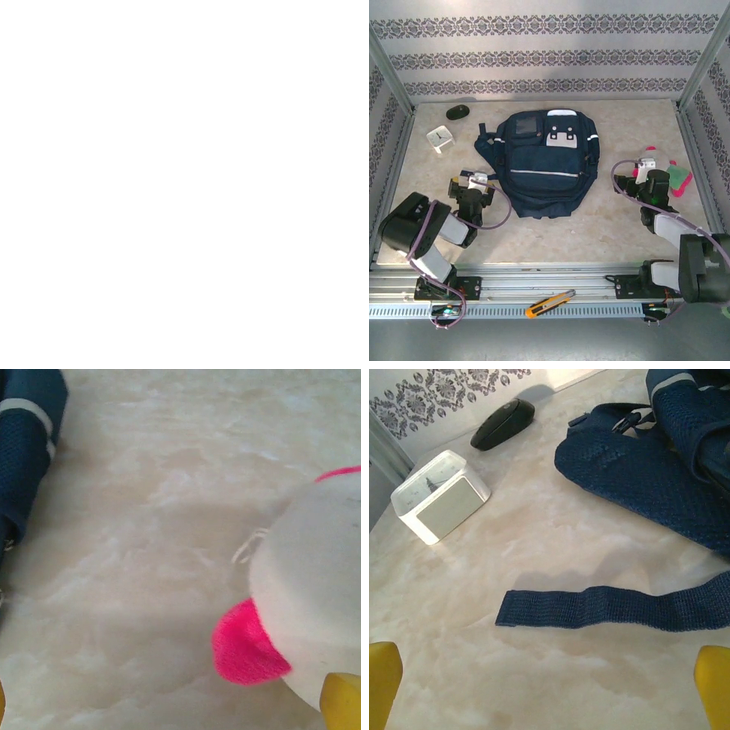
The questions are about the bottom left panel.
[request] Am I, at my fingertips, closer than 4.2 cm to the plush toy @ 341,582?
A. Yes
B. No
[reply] B
